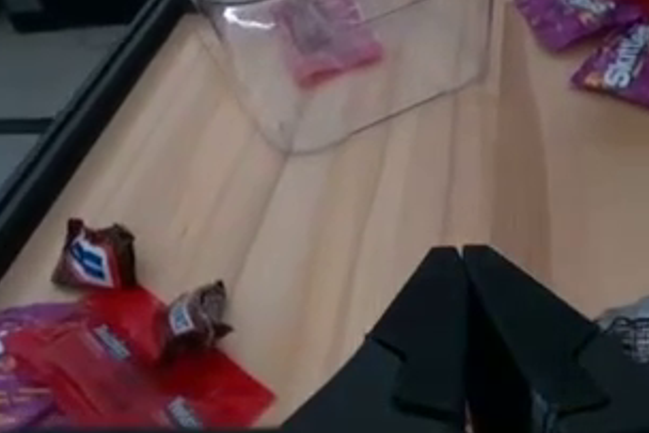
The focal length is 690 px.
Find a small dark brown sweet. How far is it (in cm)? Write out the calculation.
Location: (95, 267)
Edges: (62, 254), (133, 254)
Size in the image = 133 − 62 = 71 px
True size ≈ 3.5 cm
Depth = focal length × true size ÷ size in the image = 690 × 3.5 ÷ 71 = 34.0 cm
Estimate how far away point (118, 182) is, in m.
0.397
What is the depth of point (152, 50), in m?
0.497
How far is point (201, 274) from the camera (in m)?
0.335
